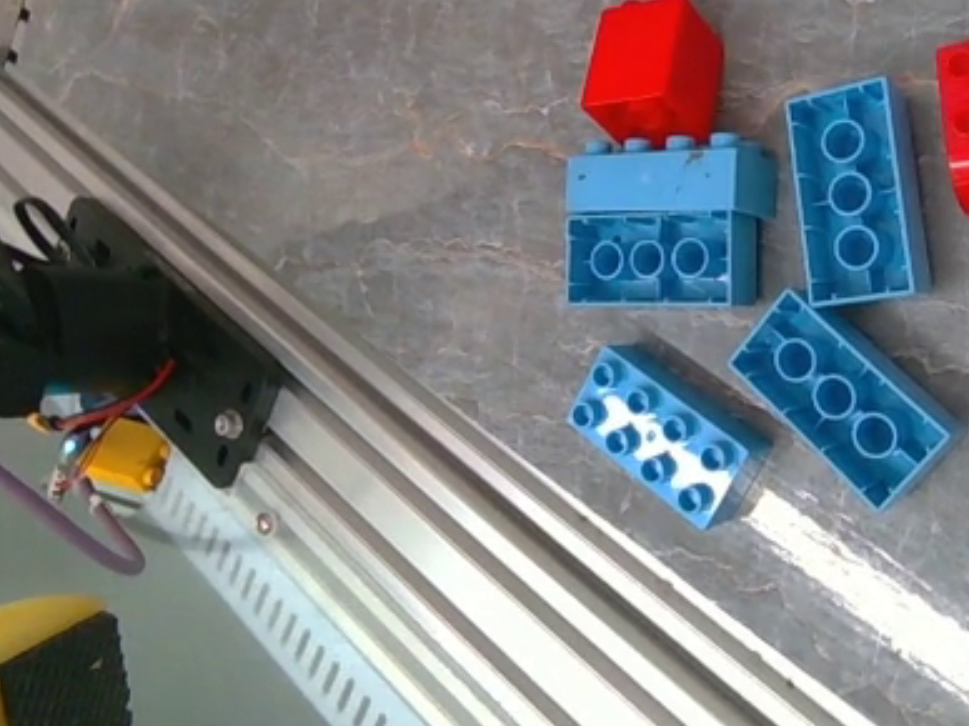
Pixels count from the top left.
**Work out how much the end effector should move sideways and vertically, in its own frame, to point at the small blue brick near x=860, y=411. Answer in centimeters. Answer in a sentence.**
To line the gripper up with the small blue brick near x=860, y=411 in its own frame, it should move 7.6 cm to the right and 9.1 cm down.

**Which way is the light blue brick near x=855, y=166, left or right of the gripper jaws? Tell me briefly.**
Right, judging by the image.

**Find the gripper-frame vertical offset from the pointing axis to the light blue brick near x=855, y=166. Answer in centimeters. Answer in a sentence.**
In the tool frame, the vertical correction needed to align with the light blue brick near x=855, y=166 is 2.7 cm down.

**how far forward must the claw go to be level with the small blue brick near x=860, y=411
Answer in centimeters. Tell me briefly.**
Around 17.3 cm to go.

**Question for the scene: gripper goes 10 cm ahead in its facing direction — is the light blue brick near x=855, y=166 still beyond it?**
yes

